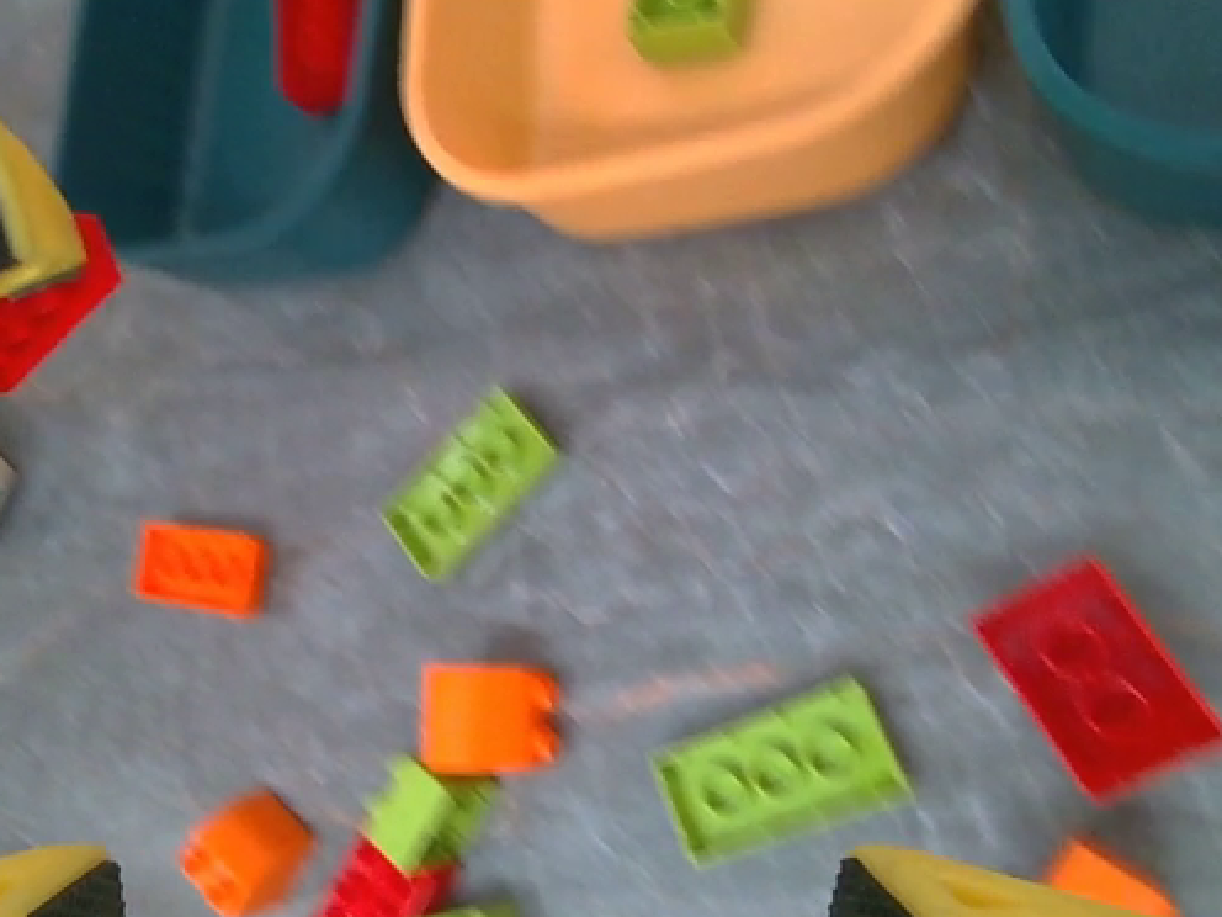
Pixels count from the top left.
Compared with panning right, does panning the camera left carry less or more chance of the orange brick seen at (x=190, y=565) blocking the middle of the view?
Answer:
more
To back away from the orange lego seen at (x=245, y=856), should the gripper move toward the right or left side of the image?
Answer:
right
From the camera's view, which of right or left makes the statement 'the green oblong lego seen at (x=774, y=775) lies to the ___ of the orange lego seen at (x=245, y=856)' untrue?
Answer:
left
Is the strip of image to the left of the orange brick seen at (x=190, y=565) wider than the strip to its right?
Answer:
no
